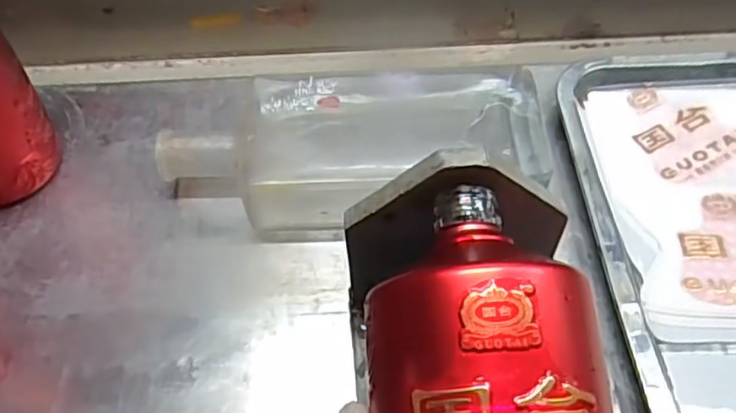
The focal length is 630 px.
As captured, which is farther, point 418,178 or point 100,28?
point 100,28

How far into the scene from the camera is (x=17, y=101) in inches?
14.49

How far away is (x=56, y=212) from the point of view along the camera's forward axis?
39.8cm

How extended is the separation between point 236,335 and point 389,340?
0.151m

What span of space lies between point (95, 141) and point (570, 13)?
0.361m

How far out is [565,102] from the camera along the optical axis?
0.407 metres

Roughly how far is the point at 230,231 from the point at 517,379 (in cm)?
23.7

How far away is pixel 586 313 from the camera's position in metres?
0.218

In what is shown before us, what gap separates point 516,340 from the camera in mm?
190

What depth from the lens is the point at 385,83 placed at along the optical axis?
0.382 metres

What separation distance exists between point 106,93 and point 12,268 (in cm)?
14.6

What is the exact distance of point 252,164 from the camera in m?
0.352

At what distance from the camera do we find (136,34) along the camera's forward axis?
49.3 centimetres

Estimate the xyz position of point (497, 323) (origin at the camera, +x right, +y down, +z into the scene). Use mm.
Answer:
(40, 36, 192)

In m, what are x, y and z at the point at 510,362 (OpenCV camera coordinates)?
(0.043, 0.047, 0.188)

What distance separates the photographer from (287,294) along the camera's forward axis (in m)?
0.359

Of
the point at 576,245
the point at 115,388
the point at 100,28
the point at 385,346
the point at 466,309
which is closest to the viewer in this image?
the point at 466,309

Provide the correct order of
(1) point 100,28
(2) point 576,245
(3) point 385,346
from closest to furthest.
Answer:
(3) point 385,346, (2) point 576,245, (1) point 100,28

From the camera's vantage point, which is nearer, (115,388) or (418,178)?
(418,178)

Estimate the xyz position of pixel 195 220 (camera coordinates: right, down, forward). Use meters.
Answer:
(-0.108, 0.009, 0.391)

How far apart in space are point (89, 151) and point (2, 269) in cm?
9.4

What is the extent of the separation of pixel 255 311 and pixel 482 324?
0.623ft
